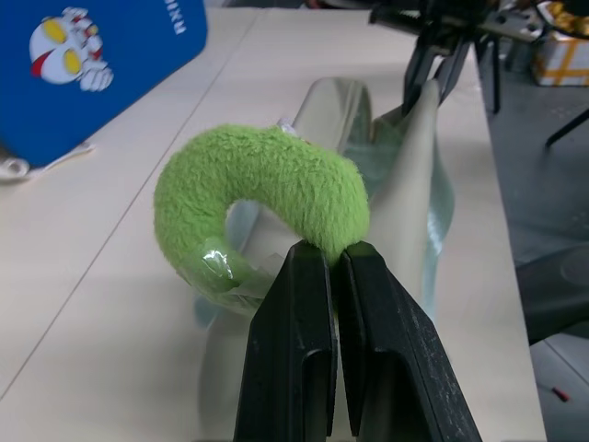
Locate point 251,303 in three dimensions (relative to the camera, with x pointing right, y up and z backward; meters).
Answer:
(-0.012, -0.021, -0.096)

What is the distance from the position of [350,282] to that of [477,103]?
486mm

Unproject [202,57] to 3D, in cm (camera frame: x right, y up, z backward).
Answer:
(-15.3, 27.5, -59.8)

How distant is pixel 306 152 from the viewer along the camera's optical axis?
0.276 ft

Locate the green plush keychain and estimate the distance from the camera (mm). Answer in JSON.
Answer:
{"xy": [262, 189], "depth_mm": 85}

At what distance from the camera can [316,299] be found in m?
0.07

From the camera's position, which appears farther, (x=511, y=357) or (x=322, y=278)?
(x=511, y=357)

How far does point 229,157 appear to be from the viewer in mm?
87

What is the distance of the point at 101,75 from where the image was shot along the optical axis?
452 mm

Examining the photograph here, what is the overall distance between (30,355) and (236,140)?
0.30 m

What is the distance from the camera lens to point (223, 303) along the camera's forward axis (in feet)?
0.32

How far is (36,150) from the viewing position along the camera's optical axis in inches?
16.25

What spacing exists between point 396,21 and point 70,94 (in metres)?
0.38

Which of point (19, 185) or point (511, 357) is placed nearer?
point (511, 357)

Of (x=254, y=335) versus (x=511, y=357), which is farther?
(x=511, y=357)

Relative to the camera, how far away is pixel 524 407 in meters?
0.24

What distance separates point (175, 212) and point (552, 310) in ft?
1.70

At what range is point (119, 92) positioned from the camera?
1.583 feet
